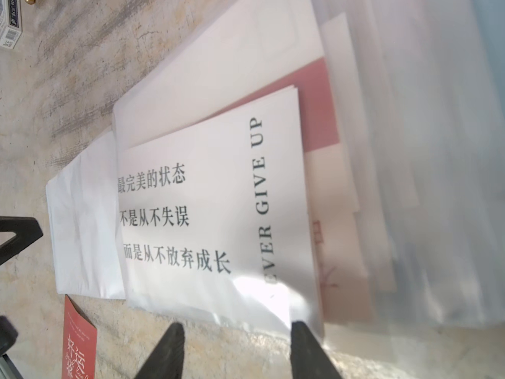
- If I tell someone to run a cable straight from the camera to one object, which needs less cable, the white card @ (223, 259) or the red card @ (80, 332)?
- The white card
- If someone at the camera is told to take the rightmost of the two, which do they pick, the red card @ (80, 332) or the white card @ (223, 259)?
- The white card
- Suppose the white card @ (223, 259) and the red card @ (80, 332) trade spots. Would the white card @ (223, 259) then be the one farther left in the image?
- Yes
